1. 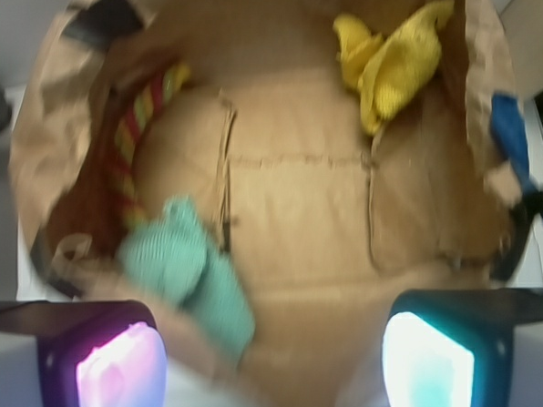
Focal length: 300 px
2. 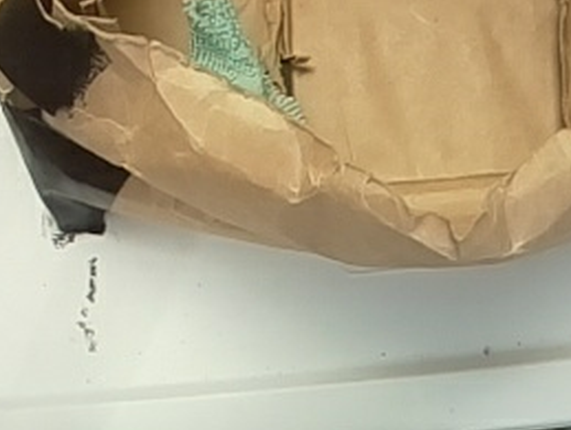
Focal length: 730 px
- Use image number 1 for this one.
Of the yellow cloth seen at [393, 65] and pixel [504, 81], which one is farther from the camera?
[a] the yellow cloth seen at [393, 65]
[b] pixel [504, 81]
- a
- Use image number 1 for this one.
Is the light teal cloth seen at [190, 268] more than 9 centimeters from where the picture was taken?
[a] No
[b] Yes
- b
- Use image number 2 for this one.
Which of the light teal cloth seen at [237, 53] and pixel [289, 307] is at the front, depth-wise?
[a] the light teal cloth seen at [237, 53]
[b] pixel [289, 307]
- a
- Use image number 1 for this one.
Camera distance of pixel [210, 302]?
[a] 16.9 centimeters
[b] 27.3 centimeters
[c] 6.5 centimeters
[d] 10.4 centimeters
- a
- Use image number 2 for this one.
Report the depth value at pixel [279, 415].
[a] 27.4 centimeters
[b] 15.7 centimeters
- a
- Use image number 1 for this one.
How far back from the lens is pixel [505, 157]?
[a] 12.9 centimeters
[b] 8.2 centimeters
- a
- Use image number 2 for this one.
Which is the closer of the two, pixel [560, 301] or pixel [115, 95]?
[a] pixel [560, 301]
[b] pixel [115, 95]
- b
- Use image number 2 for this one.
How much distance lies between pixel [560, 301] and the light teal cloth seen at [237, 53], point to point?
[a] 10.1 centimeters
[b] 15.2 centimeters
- b
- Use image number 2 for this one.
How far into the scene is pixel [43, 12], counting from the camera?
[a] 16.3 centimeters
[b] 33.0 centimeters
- a
